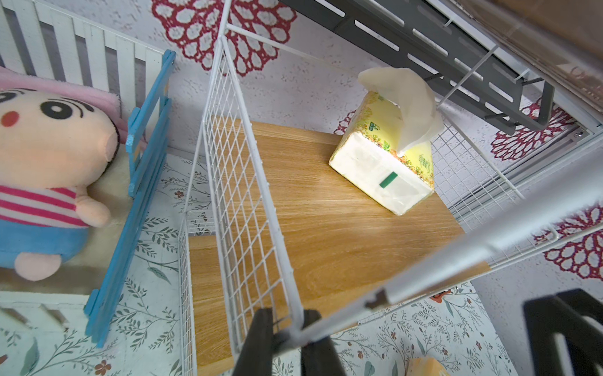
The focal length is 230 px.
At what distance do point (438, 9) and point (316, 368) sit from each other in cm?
42.2

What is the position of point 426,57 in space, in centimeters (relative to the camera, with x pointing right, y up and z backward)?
(15.9, 15.7, -30.7)

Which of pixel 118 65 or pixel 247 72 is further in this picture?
pixel 247 72

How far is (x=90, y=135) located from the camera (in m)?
0.233

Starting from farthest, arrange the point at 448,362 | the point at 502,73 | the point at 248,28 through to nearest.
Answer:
the point at 448,362
the point at 502,73
the point at 248,28

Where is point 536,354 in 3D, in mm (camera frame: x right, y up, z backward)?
(116, -78, -119)

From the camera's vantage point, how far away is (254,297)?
139mm

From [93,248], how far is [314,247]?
0.266 m

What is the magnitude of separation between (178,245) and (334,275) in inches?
11.93

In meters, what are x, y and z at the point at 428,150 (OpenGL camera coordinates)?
(0.135, 0.038, -0.256)

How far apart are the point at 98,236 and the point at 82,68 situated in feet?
0.678

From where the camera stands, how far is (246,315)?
0.401 ft

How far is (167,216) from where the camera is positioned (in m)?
0.391

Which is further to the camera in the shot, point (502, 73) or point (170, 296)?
point (502, 73)

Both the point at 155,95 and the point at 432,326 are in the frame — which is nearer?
the point at 155,95

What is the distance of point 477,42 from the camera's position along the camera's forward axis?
35.9 centimetres

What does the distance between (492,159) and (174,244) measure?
78.1cm

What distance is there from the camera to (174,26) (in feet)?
1.110

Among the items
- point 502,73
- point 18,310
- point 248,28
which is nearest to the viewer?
point 18,310

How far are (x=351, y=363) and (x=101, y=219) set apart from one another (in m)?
0.412

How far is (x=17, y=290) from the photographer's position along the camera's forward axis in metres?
0.210

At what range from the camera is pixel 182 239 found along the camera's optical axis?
35.9cm

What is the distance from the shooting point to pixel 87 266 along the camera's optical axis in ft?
0.853
